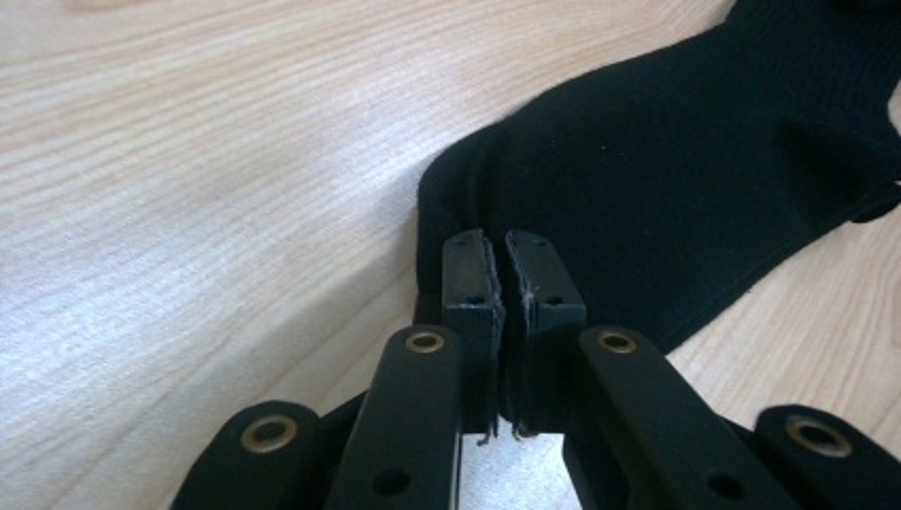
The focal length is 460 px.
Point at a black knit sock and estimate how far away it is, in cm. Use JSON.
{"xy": [704, 154], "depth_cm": 15.9}
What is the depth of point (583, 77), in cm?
15.9
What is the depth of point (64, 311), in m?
0.093
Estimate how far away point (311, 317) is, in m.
0.107
